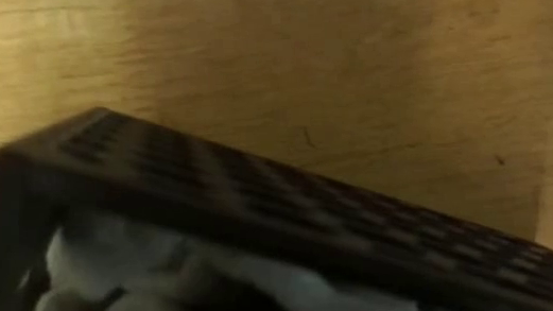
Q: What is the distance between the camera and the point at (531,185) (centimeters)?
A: Roughly 23.5 centimeters.
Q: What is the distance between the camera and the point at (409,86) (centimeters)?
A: Roughly 22.7 centimeters.
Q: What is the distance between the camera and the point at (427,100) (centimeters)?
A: Roughly 22.8 centimeters.
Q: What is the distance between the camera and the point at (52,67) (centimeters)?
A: Roughly 21.2 centimeters.
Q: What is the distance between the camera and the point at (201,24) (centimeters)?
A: Roughly 21.7 centimeters.
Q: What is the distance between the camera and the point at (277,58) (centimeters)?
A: Roughly 22.1 centimeters.
